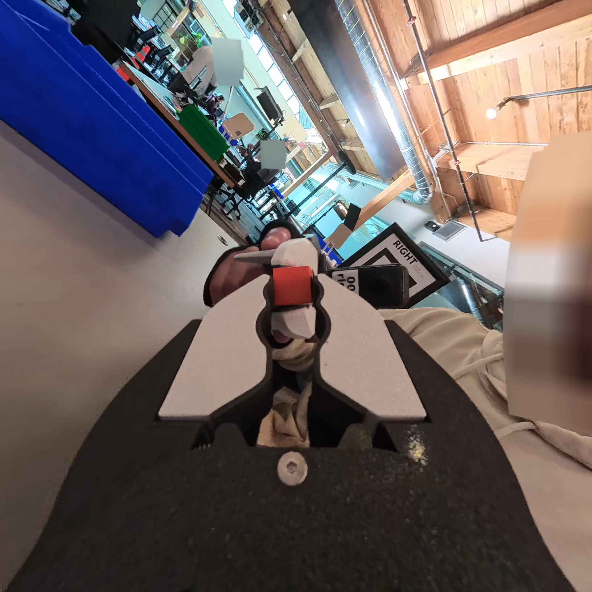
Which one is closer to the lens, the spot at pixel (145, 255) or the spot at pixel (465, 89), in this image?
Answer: the spot at pixel (145, 255)
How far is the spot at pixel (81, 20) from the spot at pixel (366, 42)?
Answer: 9.3 ft
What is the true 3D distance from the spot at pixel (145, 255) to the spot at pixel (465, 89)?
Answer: 14.0 ft
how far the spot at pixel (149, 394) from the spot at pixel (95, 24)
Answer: 8.0 ft
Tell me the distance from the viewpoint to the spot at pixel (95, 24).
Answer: 4.8 ft
